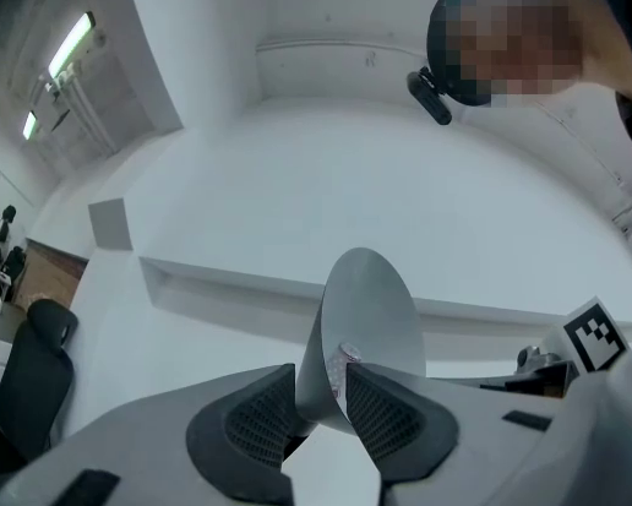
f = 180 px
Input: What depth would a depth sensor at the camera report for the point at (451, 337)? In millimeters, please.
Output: 515
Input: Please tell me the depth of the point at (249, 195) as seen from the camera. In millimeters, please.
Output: 664
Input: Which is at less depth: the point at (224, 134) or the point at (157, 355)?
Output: point at (157, 355)
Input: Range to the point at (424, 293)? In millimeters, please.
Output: 441
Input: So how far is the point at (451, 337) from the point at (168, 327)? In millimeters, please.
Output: 1049
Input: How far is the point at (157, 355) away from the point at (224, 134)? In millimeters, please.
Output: 1203
